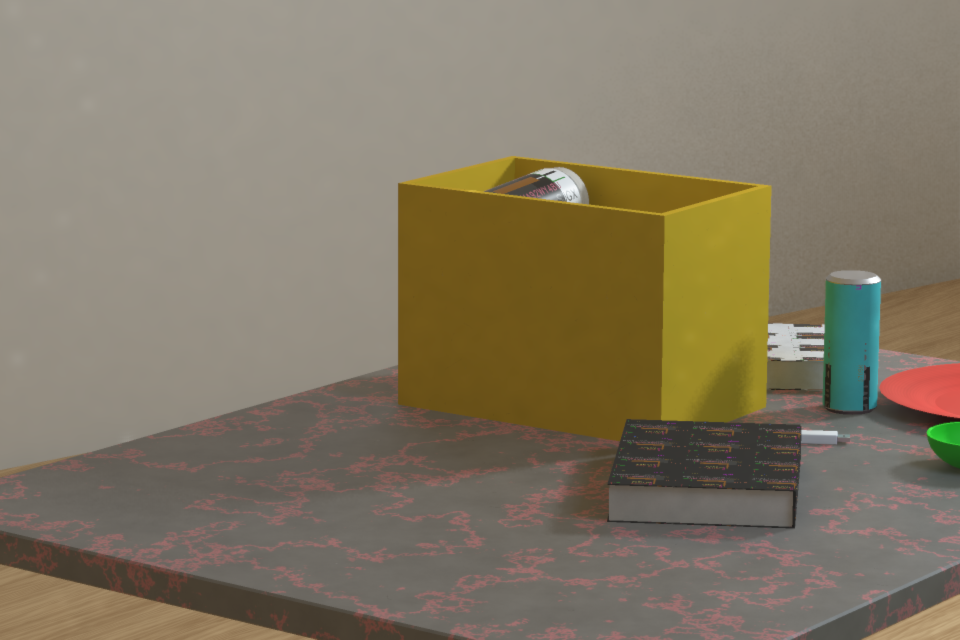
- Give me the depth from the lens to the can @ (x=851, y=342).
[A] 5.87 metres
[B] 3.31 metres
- [B] 3.31 metres
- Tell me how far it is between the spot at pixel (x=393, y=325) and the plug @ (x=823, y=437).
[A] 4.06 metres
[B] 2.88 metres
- [B] 2.88 metres
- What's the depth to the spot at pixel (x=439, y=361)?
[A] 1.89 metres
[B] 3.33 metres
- [B] 3.33 metres
